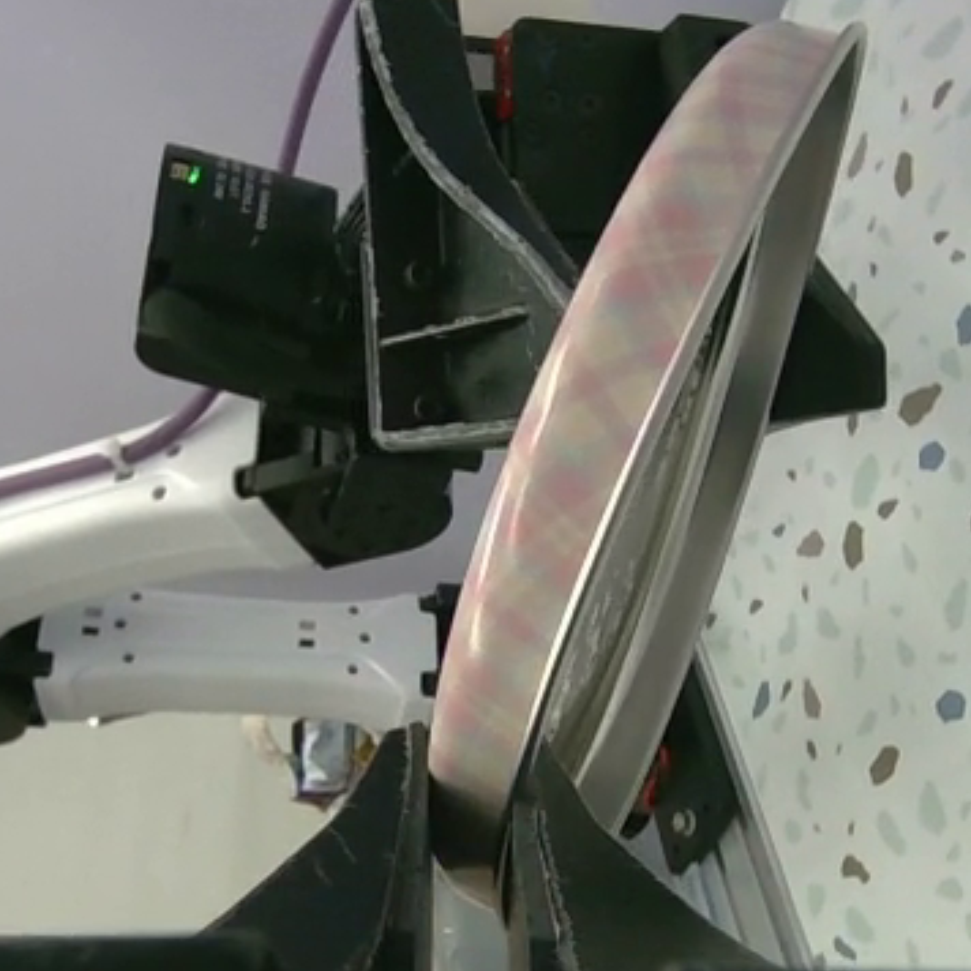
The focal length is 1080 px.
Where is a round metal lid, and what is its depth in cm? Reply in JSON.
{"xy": [617, 495], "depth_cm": 11.3}
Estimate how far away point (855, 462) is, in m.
0.48
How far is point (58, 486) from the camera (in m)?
0.43
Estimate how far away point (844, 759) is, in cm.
46.1
